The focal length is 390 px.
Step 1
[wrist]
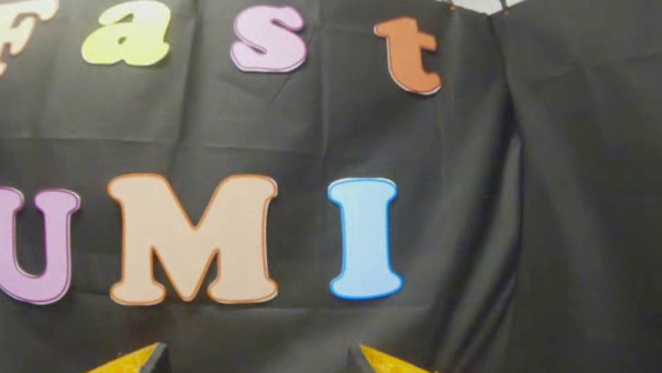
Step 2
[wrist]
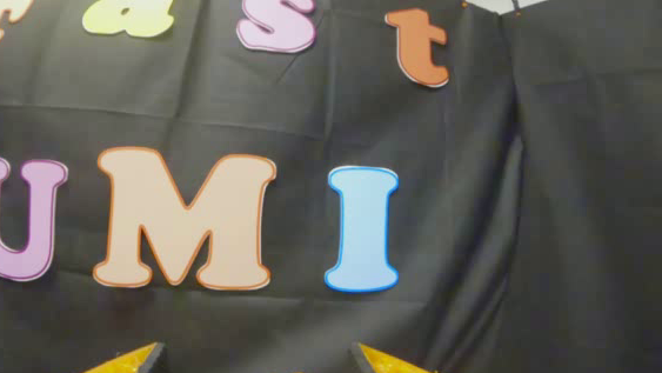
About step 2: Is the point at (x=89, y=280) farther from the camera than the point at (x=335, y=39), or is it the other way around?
the point at (x=335, y=39)
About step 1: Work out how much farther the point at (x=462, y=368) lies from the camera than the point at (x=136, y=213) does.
13.2 cm
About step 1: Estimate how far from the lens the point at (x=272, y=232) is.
80.7 cm
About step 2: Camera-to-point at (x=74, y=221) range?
63.3 cm
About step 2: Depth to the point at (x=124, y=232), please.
65.8 cm
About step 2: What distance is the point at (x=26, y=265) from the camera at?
58.4 cm
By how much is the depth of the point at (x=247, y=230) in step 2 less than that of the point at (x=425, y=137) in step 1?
21.3 cm
